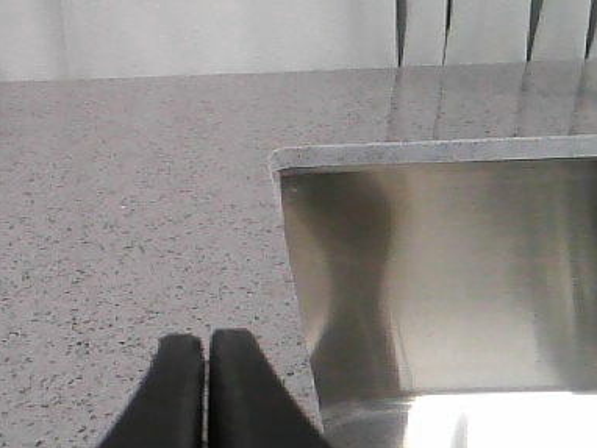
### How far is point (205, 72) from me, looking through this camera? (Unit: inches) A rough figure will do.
26 in from the camera.

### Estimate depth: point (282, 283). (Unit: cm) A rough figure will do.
It's 36 cm away.

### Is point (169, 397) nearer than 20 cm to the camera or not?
Yep

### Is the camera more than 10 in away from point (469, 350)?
Yep

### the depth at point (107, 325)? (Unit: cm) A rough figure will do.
32 cm or so.

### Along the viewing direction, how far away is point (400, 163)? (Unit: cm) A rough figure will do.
52 cm from the camera.

